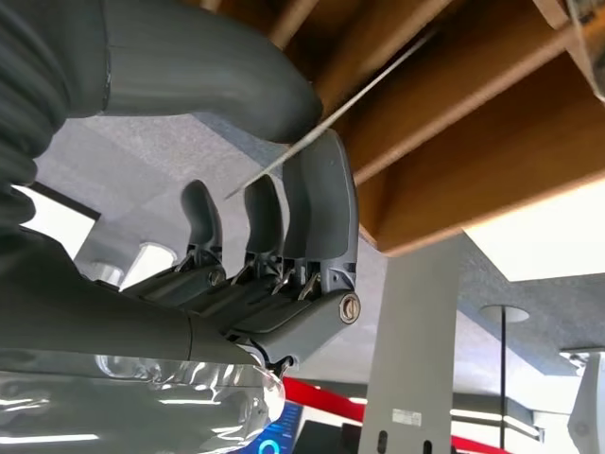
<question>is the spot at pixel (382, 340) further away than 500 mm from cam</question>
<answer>yep</answer>
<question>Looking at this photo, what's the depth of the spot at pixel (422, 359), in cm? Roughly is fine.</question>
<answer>Maybe 92 cm.</answer>
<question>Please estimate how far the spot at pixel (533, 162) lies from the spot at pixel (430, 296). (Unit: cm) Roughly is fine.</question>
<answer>approx 94 cm</answer>
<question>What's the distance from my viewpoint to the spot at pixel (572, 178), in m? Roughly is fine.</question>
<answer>Around 0.10 m.</answer>
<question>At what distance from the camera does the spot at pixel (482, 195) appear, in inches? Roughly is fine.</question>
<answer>The spot at pixel (482, 195) sits about 5 in away.</answer>
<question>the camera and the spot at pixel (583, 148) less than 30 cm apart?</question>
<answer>yep</answer>
